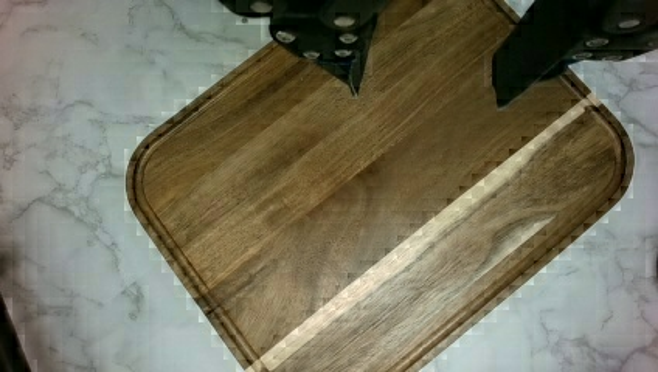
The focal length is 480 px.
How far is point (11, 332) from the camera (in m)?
0.36
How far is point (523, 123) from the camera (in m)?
0.44
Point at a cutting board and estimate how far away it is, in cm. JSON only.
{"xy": [349, 219], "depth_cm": 43.2}
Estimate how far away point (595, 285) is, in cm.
41.9
